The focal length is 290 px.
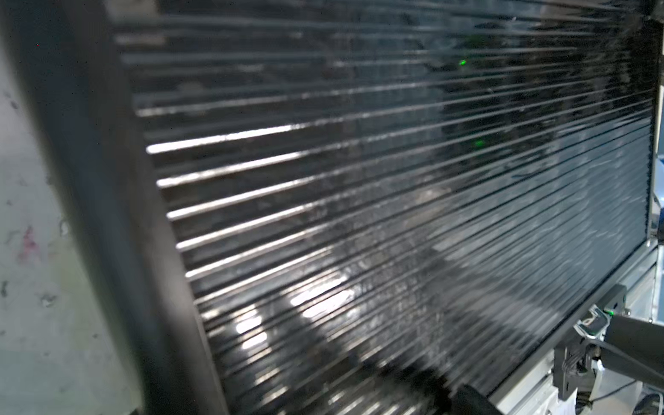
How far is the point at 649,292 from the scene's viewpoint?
0.441 m

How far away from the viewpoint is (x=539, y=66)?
0.456ft

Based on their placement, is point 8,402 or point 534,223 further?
point 534,223

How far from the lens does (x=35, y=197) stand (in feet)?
0.246

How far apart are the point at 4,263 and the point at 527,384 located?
0.355 m

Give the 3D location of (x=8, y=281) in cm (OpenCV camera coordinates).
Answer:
(-8.9, 1.9, 7.3)

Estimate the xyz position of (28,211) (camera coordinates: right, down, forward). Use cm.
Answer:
(-8.4, 0.1, 7.4)

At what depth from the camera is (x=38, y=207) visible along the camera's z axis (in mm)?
75

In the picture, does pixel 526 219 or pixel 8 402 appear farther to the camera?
pixel 526 219

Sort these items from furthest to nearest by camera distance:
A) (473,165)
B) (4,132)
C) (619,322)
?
(619,322), (473,165), (4,132)

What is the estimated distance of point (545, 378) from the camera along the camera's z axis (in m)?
0.292

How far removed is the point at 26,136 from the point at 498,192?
0.542 ft

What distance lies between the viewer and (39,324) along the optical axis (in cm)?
7.7

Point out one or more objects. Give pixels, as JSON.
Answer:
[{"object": "ribbed lid", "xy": [354, 175]}]

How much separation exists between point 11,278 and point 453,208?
0.142 m

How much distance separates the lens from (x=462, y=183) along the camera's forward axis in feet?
0.378

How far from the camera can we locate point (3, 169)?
0.071 meters

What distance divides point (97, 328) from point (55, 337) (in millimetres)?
10
